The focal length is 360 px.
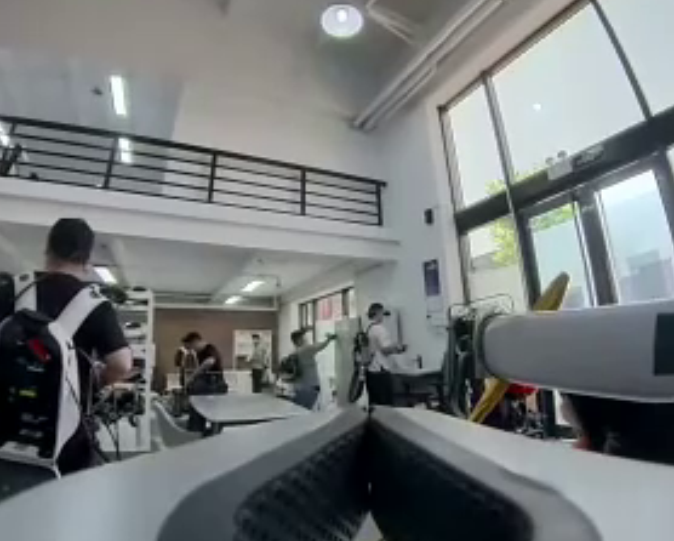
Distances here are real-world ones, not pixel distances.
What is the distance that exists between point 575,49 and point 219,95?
4.505 m

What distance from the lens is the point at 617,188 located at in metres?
2.709

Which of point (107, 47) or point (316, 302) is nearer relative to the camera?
point (107, 47)

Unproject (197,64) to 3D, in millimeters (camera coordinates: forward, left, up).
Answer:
(4603, 2038, 2895)

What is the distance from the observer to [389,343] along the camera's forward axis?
4.406 metres

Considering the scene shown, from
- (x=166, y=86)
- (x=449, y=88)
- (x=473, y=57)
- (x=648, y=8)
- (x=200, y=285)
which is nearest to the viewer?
(x=648, y=8)

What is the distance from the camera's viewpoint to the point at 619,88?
8.406 ft

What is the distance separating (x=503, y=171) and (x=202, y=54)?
4.430 metres

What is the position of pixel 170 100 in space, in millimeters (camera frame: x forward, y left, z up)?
(5277, 2712, 2673)

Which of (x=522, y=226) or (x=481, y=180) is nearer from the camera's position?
(x=522, y=226)

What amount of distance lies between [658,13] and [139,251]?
6.356m

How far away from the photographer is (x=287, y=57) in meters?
5.098

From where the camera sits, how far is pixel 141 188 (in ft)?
13.954

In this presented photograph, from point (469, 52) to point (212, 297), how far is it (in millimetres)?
6378

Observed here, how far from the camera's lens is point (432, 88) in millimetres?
4433

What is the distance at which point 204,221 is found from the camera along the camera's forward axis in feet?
13.266

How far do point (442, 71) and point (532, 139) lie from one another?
1603 millimetres

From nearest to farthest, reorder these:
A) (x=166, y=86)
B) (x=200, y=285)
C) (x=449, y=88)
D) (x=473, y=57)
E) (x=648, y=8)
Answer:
(x=648, y=8) → (x=473, y=57) → (x=449, y=88) → (x=166, y=86) → (x=200, y=285)

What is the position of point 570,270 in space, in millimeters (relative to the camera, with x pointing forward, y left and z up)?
(3140, -2251, -36)

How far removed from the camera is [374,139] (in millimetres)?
5570

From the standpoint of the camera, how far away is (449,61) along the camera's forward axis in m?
4.124

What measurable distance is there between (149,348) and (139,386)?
16.43 inches
